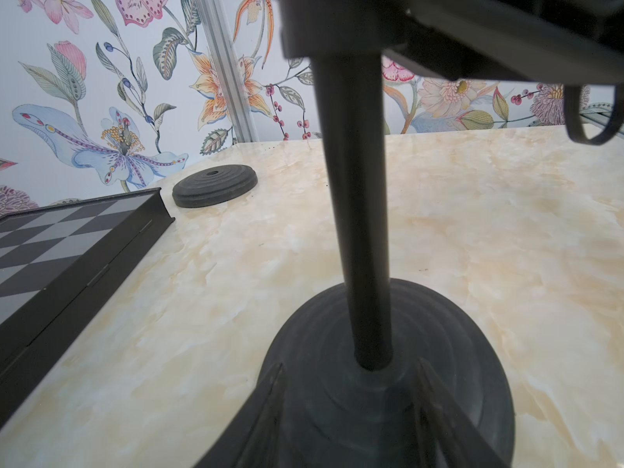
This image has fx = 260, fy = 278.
Q: Along the approach direction, how far must the gripper still advance to reach the black-and-grey chessboard at pixel (41, 251) (cm)? Answer in a sentence.
A: Along where the gripper points, the separation between its tips and the black-and-grey chessboard at pixel (41, 251) is 10.7 cm.
Q: Give me the side offset to the loose black ribbed disc at pixel (215, 185), measured from the fingertips. [cm] Answer in a sentence.
A: To line the gripper up with the loose black ribbed disc at pixel (215, 185), it needs to move 17.5 cm to the left.
Q: Side offset from my fingertips to the black-and-grey chessboard at pixel (41, 251) (cm)? Answer in a sentence.
A: The sideways correction needed to align the end effector with the black-and-grey chessboard at pixel (41, 251) is 23.4 cm to the left.
Q: I need the approach-axis distance from the fingertips to the loose black ribbed disc at pixel (215, 185). [cm] Answer in a sentence.
A: To be level with the loose black ribbed disc at pixel (215, 185), the gripper must still advance 26.6 cm.
